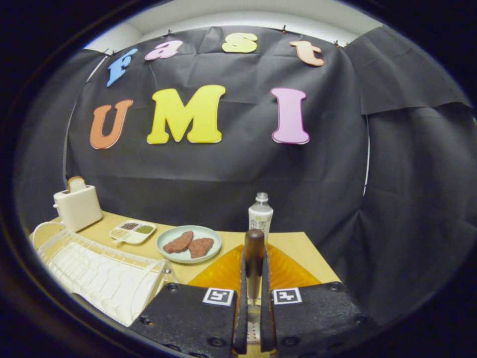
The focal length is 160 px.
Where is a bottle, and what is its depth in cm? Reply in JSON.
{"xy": [261, 215], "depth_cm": 36.3}
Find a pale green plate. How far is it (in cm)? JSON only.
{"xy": [166, 237], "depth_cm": 44.2}
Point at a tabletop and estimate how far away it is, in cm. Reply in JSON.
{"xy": [302, 246], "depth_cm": 49.2}
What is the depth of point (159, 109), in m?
0.553
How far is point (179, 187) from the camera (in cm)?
62.4
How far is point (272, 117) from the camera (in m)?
0.617
